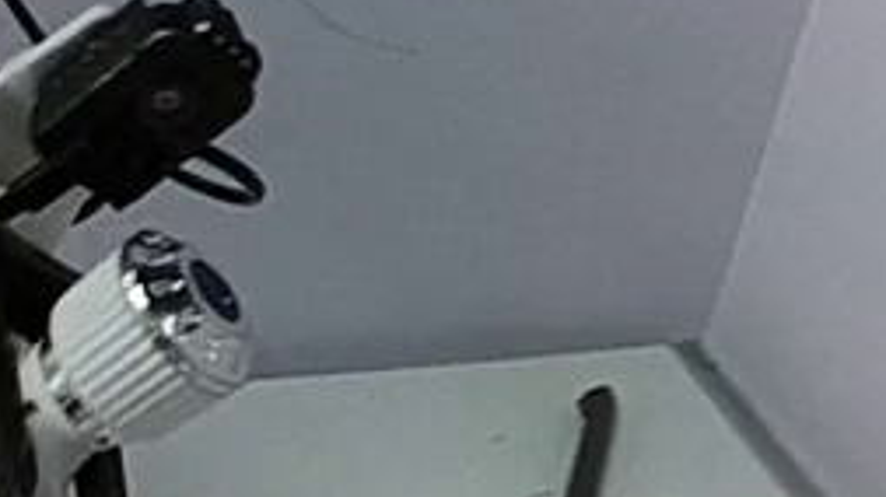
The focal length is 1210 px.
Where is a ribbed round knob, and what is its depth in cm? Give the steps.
Position in the image: (145, 341)
Endpoints: (89, 274), (196, 413)
Span in pixels = √((196 - 89)² + (413 - 274)²) = 175 px
Real span ≈ 3.5 cm
Distance from the camera = focal length · real span / span in pixels = 1210 · 3.5 / 175 = 24.2 cm
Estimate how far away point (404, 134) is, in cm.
84.4
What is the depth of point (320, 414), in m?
0.85
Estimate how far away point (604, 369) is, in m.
0.98
